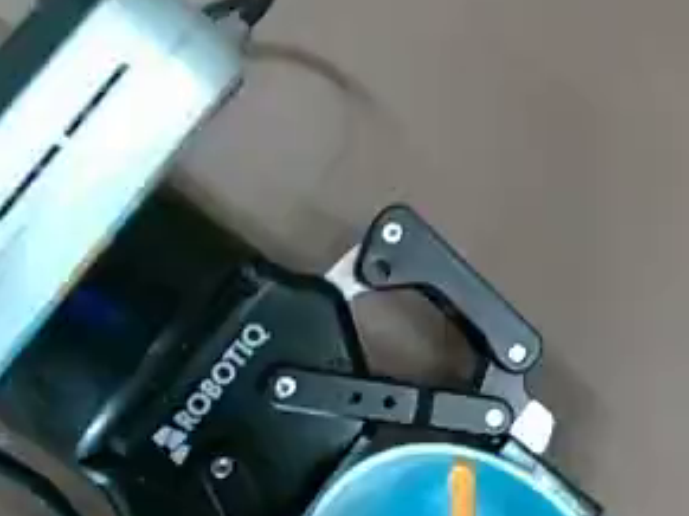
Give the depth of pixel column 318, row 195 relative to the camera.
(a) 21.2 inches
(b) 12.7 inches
(b) 12.7 inches
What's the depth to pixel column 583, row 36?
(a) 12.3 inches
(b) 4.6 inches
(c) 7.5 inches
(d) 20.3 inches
(a) 12.3 inches
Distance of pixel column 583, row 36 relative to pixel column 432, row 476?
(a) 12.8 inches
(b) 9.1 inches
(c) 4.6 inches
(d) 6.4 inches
(d) 6.4 inches
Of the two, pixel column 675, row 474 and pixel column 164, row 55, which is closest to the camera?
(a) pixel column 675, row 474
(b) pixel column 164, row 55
(b) pixel column 164, row 55
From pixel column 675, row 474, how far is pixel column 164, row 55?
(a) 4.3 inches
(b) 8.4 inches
(b) 8.4 inches
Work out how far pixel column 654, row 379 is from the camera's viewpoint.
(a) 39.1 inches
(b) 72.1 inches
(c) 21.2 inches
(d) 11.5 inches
(d) 11.5 inches
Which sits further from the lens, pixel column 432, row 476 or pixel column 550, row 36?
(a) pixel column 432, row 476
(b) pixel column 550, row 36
(b) pixel column 550, row 36
